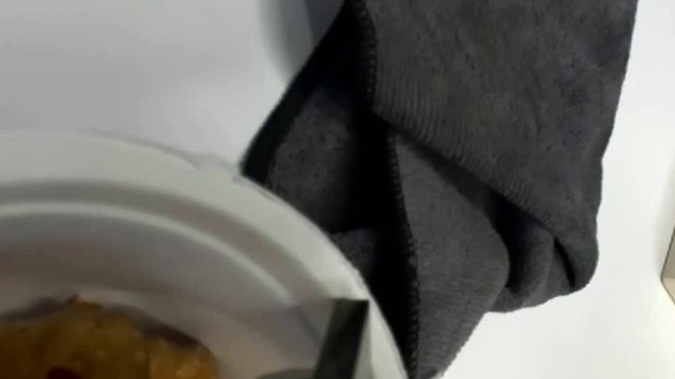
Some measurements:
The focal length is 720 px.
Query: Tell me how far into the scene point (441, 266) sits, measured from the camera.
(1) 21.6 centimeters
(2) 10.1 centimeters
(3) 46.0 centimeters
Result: (1) 21.6 centimeters
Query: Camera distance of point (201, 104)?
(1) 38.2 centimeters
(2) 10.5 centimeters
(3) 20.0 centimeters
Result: (3) 20.0 centimeters
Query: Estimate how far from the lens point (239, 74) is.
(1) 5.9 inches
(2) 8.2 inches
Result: (2) 8.2 inches
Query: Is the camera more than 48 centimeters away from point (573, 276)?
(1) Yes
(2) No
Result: (2) No
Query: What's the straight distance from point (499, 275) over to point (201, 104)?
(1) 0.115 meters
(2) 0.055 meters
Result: (1) 0.115 meters
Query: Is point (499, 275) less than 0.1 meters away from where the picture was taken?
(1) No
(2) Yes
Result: (1) No
